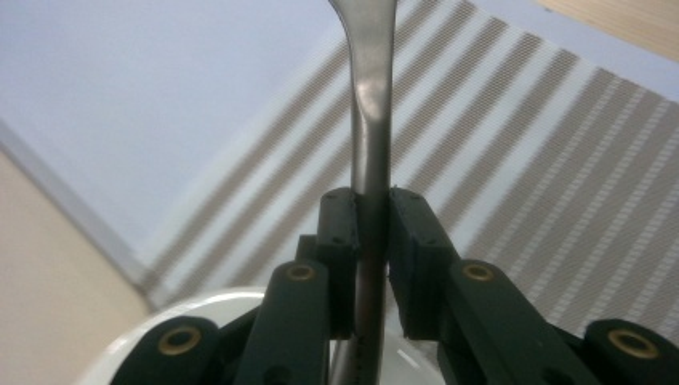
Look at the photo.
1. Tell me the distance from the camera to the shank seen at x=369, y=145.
3 inches.
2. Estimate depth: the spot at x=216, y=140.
9 inches.
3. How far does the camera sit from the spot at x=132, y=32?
10 inches.
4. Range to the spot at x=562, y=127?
8 inches.
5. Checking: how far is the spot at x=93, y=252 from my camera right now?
8 inches.
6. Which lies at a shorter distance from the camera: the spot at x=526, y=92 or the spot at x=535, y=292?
The spot at x=535, y=292.
